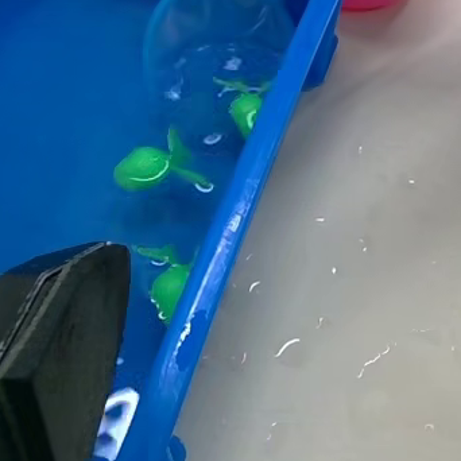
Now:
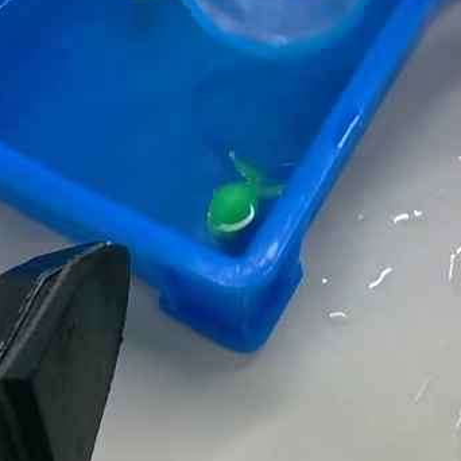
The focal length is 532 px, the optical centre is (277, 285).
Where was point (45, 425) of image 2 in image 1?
on the gripper
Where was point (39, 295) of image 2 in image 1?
on the gripper
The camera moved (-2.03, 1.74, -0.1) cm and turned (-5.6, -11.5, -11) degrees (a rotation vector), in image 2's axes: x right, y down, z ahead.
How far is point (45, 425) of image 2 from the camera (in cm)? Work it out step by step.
Match in image 1: it moves with the camera, so can't triangulate
Estimated depth: about 6.1 cm
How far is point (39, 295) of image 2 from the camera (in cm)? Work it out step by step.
Match in image 1: it moves with the camera, so can't triangulate
Estimated depth: about 6.7 cm
